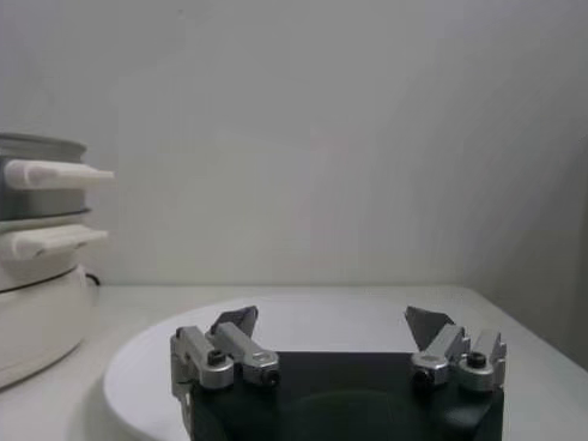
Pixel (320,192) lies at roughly 679 mm from the camera.
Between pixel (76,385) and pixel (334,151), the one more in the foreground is pixel (76,385).
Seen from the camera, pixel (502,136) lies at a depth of 656 mm.
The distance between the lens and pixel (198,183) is 689 mm.
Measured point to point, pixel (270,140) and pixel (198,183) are 145 mm apart.
